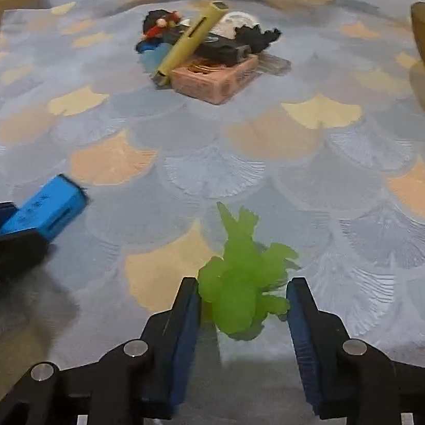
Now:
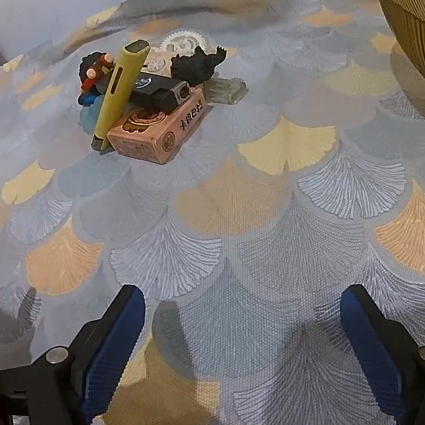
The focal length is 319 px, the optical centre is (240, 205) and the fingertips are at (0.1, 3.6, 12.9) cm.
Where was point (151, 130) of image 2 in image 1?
[214, 75]
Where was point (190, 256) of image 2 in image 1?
[238, 170]
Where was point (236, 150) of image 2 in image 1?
[280, 106]
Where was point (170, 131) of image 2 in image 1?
[228, 80]
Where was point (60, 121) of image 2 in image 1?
[112, 61]
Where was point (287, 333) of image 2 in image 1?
[317, 235]
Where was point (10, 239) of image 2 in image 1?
[55, 140]
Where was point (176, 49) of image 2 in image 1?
[234, 23]
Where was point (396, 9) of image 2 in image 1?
out of view
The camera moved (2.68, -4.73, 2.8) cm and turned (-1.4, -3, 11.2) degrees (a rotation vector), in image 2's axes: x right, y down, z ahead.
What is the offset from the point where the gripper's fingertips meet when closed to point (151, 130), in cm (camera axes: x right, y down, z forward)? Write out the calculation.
Same point in image 1: (214, 75)
Lens distortion: too large to triangulate
Estimated depth: about 17.7 cm
Right of the camera: about -5.2 cm
Down from the camera: about -4.4 cm
From the fingertips = (right, down, depth) - fingertips = (-5.2, -4.4, 17.7) - (0.1, 3.6, 12.9) = (-5.3, -8.0, 4.8) cm
Is that point where the fingertips would close? no
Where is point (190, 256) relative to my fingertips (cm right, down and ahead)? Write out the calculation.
Same point in image 1: (238, 170)
Lens distortion: small
With the camera's turn undone = (238, 170) rotated by (1.4, 3, -11.2) degrees = (247, 162)
Disparity in y = 162 - 256 = -94 px
Pixels from centre = 162 - 205 = -43 px
Depth = (focal length * move down - pixels from centre * move ahead) / disparity = (319 * (-4.73) - (-43) * 2.8) / (-94) = (-1508.87 - (-120.4)) / (-94) = -1388.47 / (-94) = 14.8 cm
Right of the camera = (x - centre x) * depth / focal length = (190 - 240) * 14.8 / 319 = -2.3 cm
Down from the camera = (y - centre y) * depth / focal length = (256 - 205) * 14.8 / 319 = 2.4 cm
From the fingertips = (right, down, depth) - fingertips = (-2.3, 2.4, 14.8) - (0.1, 3.6, 12.9) = (-2.4, -1.2, 1.9) cm
Is that point where the fingertips would close? no
